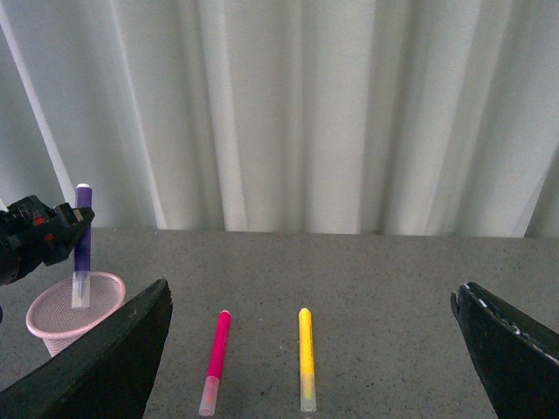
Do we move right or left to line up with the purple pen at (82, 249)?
left

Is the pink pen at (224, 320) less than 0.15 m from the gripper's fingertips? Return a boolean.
false

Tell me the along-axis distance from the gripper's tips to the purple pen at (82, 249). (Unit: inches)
about 8 in

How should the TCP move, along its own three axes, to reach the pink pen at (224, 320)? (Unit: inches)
left: 3 in / down: 11 in / forward: 9 in

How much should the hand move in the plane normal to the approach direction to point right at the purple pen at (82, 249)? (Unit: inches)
left: 8 in / down: 6 in

